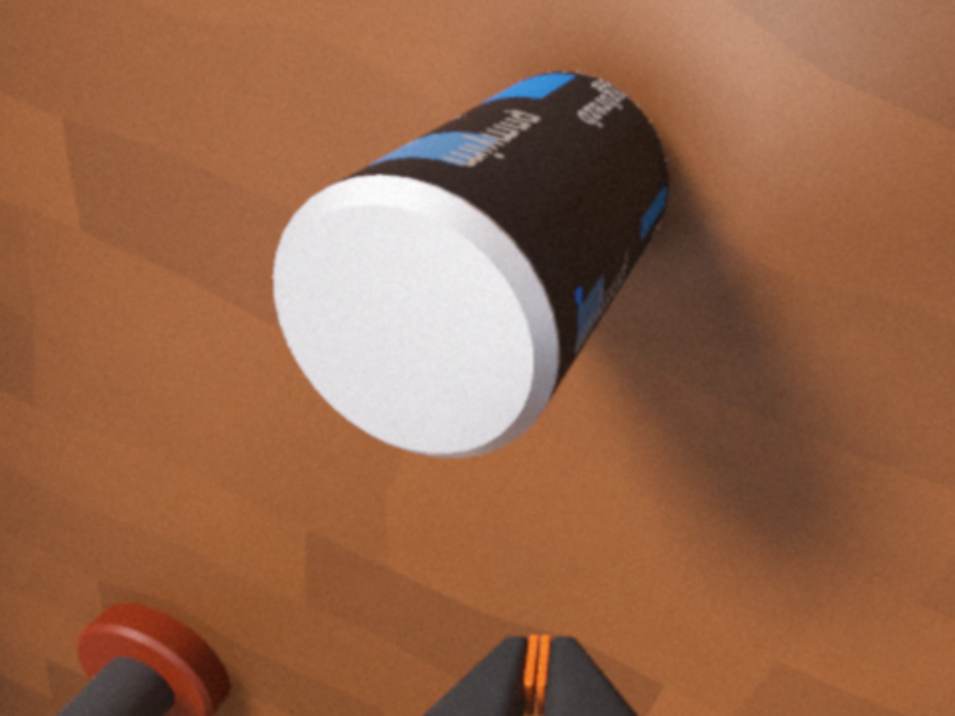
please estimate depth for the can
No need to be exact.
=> 16 centimetres.
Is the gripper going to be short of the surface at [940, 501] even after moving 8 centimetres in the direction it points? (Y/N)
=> Y.
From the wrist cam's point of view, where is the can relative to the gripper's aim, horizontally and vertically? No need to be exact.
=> Left 1 centimetre and up 7 centimetres.
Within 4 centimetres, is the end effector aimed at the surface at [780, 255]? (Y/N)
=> N.
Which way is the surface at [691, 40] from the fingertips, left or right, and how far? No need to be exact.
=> Right 4 centimetres.
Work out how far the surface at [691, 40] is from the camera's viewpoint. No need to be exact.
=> 24 centimetres.
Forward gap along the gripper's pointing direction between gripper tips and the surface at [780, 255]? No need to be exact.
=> 14 centimetres.
